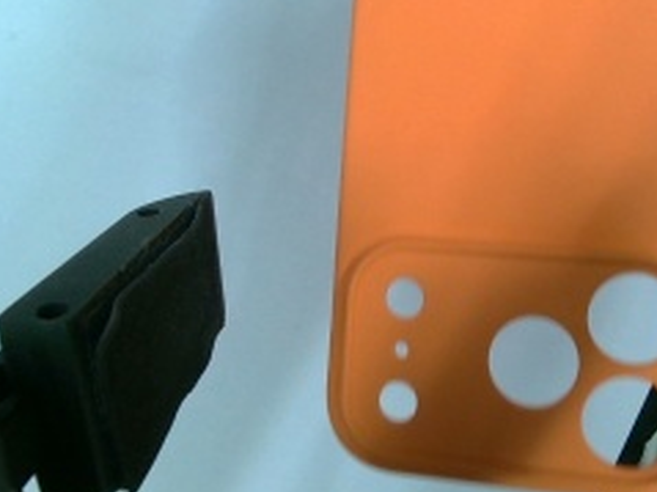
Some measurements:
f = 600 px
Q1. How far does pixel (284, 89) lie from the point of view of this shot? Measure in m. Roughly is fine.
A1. 0.21 m

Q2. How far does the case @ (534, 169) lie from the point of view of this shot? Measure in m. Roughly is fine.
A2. 0.11 m

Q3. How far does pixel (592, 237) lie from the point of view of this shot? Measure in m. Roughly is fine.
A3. 0.10 m

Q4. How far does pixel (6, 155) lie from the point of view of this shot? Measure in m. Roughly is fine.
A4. 0.21 m

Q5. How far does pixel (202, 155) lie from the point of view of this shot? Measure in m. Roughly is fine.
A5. 0.21 m

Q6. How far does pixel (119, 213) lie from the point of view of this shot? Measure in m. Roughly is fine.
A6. 0.22 m

